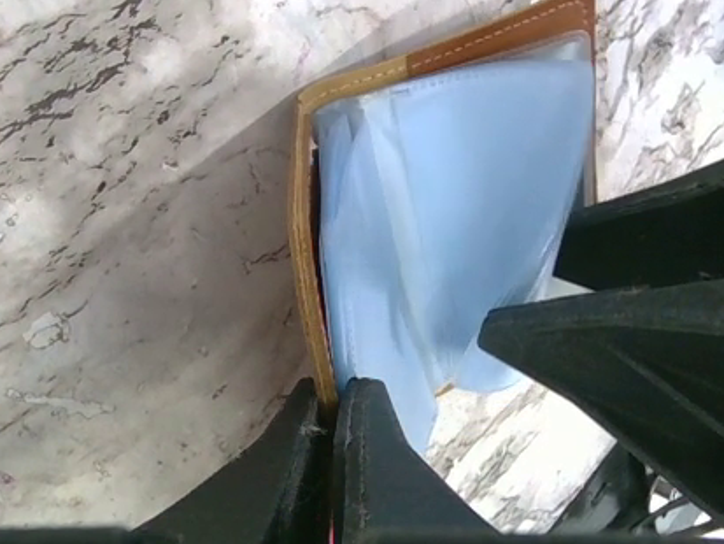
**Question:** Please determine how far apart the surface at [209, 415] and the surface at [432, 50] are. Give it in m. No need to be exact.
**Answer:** around 0.10 m

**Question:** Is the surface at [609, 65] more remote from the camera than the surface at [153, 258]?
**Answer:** yes

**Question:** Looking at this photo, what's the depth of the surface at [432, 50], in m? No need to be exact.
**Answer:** around 0.19 m

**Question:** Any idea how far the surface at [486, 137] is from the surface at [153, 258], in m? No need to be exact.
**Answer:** around 0.08 m

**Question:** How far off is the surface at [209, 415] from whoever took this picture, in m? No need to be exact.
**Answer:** around 0.18 m

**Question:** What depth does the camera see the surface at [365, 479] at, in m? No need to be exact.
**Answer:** around 0.09 m

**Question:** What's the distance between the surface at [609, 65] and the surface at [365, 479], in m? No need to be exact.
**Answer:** around 0.22 m

